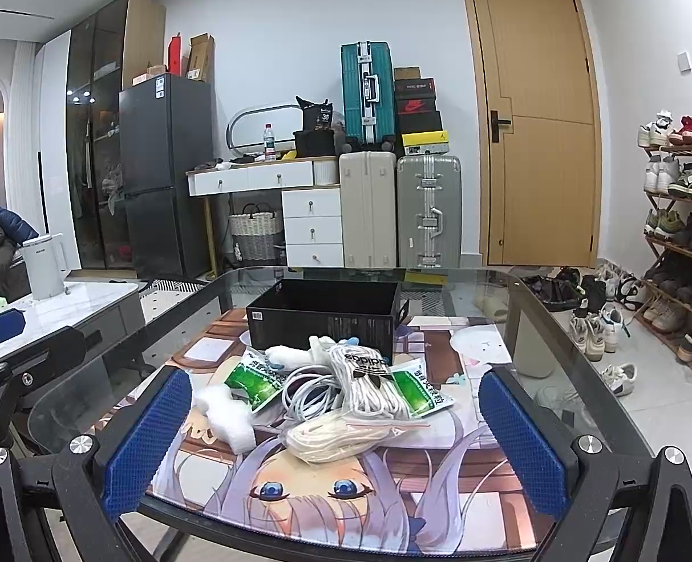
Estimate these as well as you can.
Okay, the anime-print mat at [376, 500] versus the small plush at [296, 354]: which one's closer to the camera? The anime-print mat.
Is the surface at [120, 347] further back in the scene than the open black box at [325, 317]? Yes.
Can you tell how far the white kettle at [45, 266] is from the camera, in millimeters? 930 mm.
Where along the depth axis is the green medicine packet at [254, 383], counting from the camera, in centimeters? 33.7 cm.
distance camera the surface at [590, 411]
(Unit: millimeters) 298 mm.
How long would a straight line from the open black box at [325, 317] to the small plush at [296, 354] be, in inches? 2.2 in.
